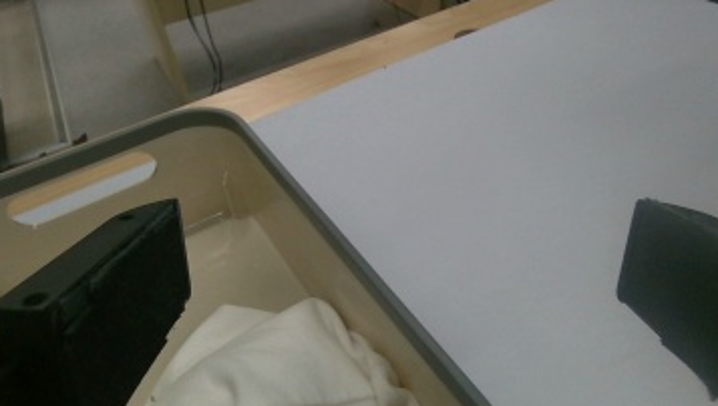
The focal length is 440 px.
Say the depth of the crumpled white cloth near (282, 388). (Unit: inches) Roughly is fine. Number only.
6

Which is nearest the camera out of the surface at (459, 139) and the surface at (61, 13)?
surface at (459, 139)

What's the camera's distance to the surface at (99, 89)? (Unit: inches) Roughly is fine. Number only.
77

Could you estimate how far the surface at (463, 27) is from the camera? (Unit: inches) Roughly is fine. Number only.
23

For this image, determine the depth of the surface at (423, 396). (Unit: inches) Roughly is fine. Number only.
7

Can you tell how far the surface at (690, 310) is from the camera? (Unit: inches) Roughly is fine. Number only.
3

